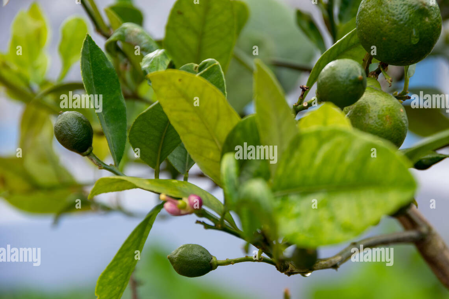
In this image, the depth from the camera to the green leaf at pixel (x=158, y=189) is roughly 33.0 cm.
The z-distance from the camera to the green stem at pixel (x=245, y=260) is 36.4 cm.
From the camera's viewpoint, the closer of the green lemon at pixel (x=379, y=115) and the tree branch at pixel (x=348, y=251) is the green lemon.
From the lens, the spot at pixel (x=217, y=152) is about 34.6 cm away.
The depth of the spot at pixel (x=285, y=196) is 30.5 cm.
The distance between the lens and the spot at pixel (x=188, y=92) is 32.7 cm.
